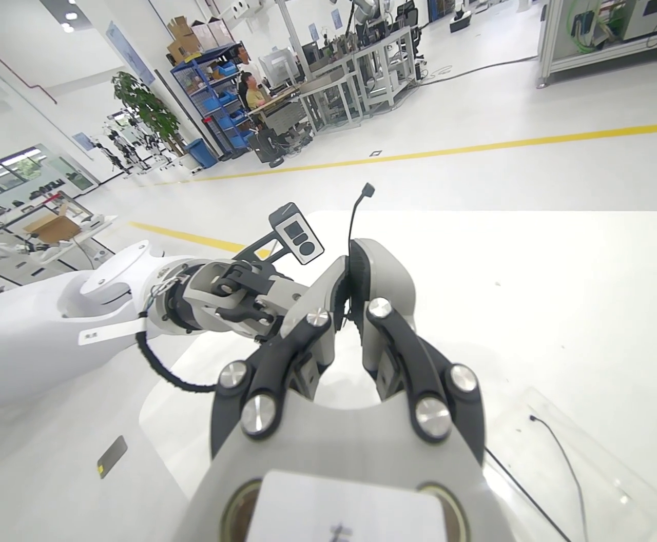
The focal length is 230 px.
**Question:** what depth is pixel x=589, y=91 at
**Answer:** From the lens, pixel x=589, y=91 is about 194.9 centimeters away.

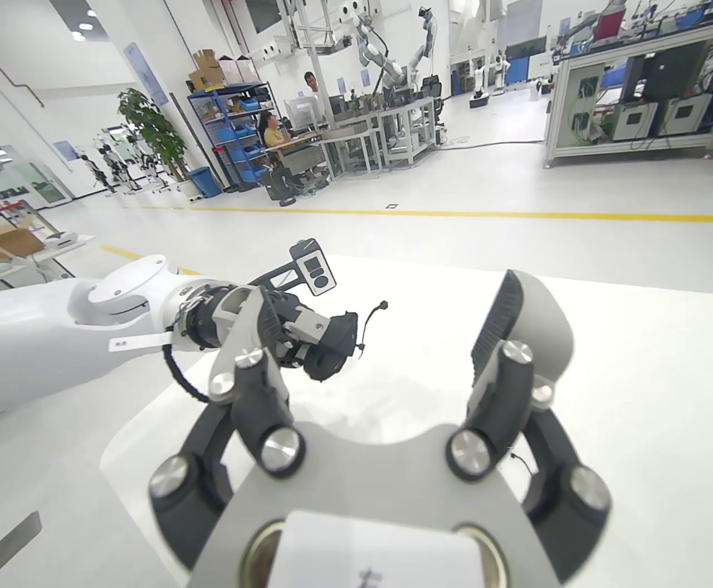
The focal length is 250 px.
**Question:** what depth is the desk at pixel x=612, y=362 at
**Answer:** From the lens, the desk at pixel x=612, y=362 is about 34.2 centimeters away.

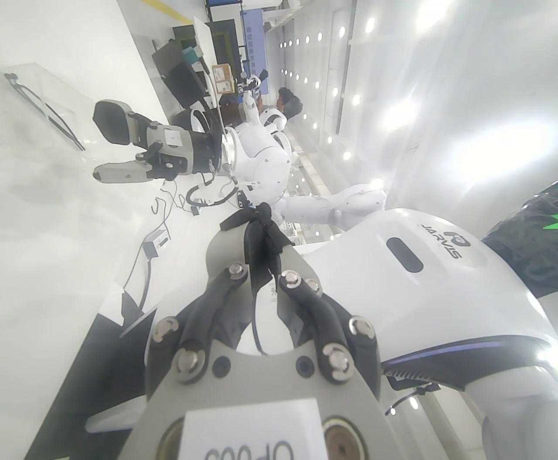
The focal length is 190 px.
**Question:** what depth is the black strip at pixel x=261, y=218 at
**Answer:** From the lens, the black strip at pixel x=261, y=218 is about 12.8 centimeters away.

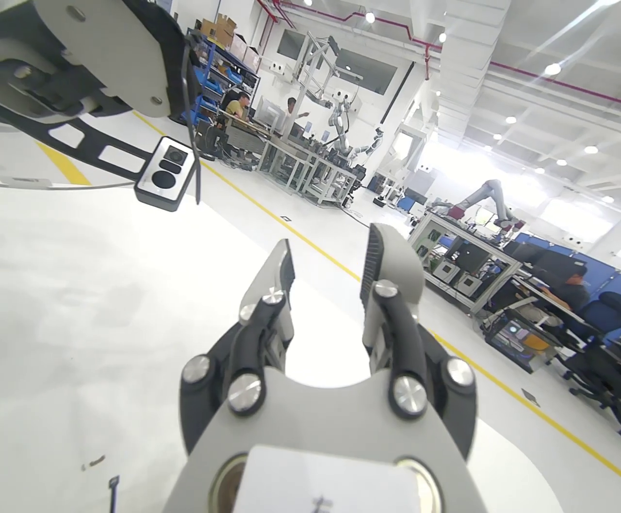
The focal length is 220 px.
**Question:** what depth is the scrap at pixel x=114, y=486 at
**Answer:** From the lens, the scrap at pixel x=114, y=486 is about 16.3 centimeters away.

